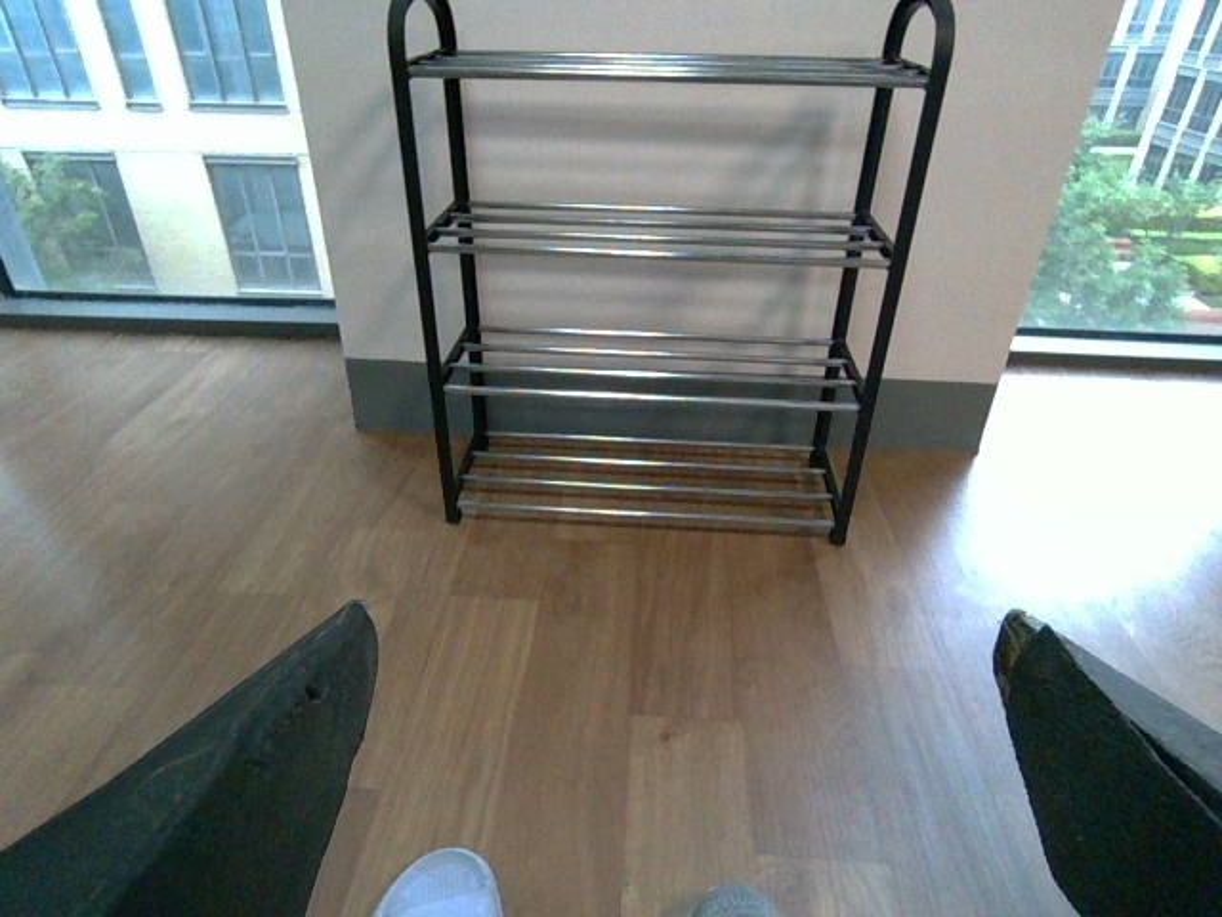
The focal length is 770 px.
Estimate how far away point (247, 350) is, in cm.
140.5
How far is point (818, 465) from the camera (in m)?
1.06
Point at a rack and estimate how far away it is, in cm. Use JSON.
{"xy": [569, 472], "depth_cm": 105.5}
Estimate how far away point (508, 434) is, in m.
1.14
